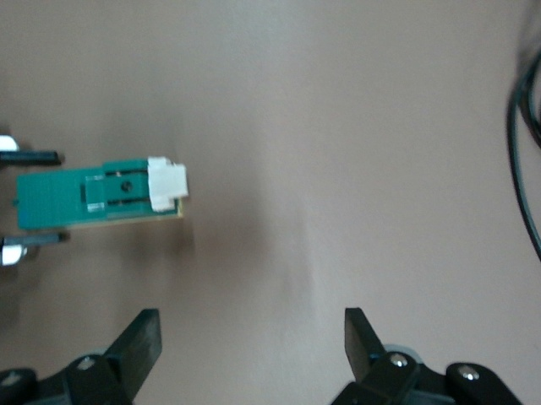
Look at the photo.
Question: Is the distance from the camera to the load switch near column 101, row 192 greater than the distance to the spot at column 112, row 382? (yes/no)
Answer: Yes.

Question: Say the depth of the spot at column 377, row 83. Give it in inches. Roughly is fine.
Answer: Maybe 12 inches.

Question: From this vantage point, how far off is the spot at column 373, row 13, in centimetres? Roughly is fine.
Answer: The depth is 31 centimetres.

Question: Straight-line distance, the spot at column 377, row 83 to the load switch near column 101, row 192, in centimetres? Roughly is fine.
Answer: Estimated: 26 centimetres.

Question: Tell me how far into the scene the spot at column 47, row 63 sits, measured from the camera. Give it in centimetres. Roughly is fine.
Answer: Close to 29 centimetres.

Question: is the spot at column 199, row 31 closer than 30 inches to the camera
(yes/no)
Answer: Yes.

